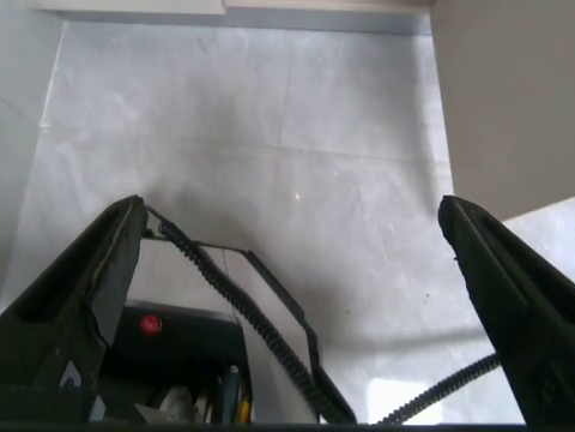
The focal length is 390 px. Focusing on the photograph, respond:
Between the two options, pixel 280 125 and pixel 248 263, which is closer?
pixel 248 263

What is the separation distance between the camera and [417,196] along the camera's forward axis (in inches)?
30.51

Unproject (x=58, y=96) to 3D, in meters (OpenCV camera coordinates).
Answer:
(-0.535, -0.278, 0.881)

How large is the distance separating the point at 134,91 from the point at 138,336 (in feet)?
1.908

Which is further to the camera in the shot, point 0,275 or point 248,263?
point 0,275

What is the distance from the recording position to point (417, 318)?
2.404 ft

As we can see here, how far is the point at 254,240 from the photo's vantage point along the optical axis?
31.03 inches

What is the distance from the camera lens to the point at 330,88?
0.828 meters

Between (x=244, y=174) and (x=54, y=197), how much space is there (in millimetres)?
440

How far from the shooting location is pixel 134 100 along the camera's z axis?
34.27 inches

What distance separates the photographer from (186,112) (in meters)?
0.857

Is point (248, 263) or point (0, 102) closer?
point (248, 263)

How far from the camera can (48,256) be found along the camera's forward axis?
0.826m

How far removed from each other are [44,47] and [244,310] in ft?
2.467

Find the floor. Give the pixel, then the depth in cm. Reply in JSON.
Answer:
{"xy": [243, 120], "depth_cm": 84.1}

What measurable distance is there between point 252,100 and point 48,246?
55.3cm

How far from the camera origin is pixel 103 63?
34.83 inches

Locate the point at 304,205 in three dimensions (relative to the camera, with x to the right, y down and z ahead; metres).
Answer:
(0.034, -0.020, 0.792)
